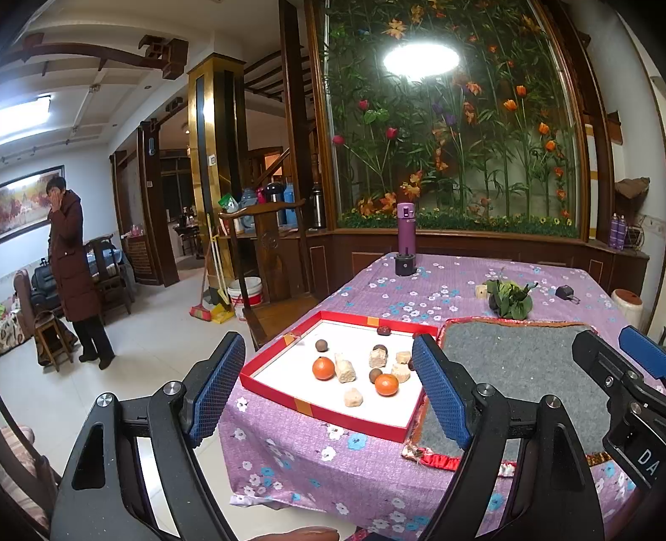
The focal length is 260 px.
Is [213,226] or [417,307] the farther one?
[213,226]

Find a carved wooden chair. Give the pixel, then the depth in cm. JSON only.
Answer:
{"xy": [269, 250], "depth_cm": 130.6}

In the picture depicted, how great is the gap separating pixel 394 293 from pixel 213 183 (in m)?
2.045

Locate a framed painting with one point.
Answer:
(25, 204)

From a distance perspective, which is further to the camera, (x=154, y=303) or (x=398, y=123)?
(x=154, y=303)

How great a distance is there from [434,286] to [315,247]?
4.028 feet

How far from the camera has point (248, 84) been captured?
3.171 meters

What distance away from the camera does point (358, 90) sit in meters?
1.466

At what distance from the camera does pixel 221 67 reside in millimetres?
1768

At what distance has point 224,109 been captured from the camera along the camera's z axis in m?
1.938

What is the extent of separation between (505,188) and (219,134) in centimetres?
233.5

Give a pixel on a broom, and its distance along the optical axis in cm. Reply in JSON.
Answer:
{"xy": [200, 313], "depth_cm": 224.2}

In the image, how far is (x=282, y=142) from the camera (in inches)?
202.99

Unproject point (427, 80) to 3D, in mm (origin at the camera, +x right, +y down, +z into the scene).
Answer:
(634, -1258, 1293)

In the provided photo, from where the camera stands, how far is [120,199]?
337.7 centimetres

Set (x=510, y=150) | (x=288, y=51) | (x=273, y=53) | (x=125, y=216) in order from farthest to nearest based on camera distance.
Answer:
(x=125, y=216)
(x=273, y=53)
(x=288, y=51)
(x=510, y=150)

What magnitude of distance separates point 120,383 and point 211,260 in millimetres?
1421

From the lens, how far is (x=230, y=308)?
7.622ft

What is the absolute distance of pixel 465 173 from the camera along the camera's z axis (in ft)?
4.646

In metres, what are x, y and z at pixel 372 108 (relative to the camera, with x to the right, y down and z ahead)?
(0.270, -1.088, 1.483)
